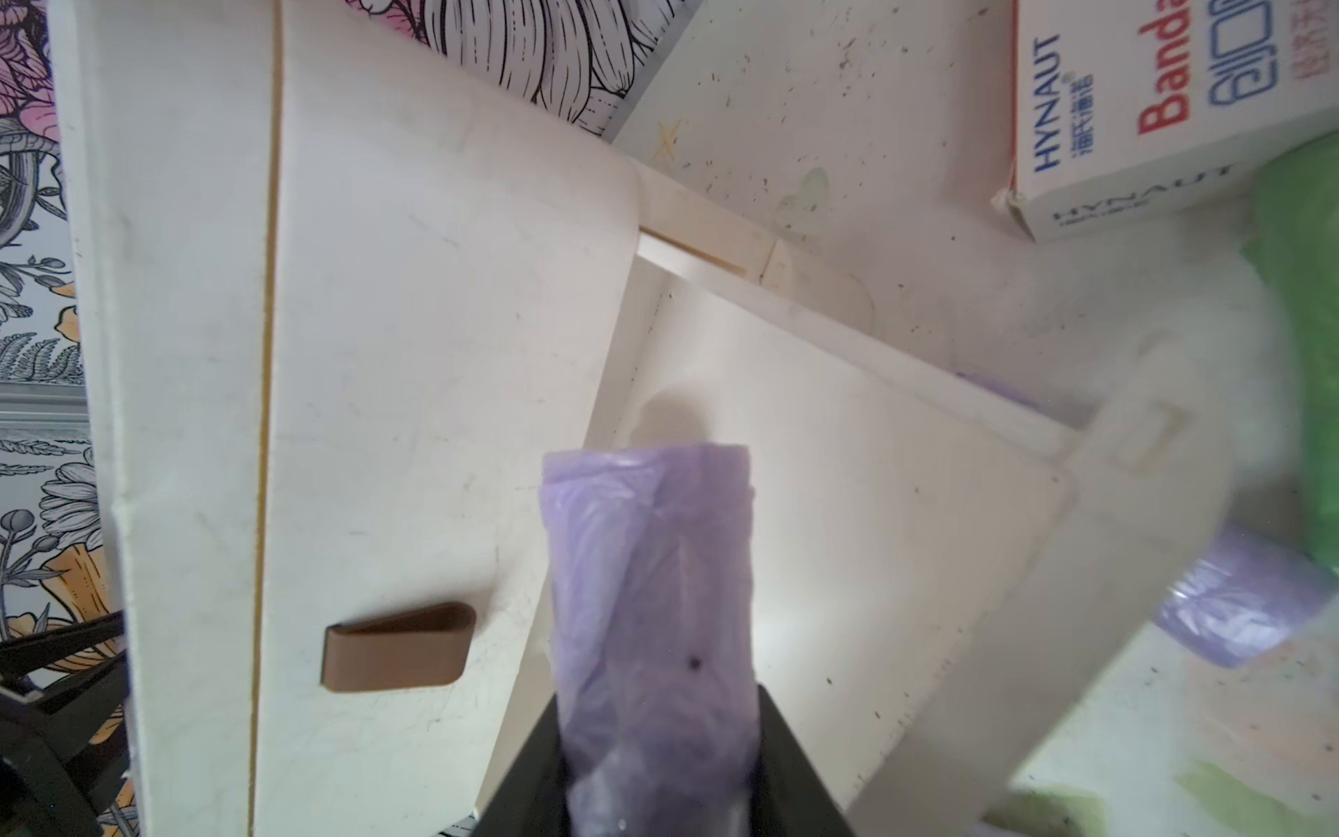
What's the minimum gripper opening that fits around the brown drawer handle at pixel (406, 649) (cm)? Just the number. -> 2.2
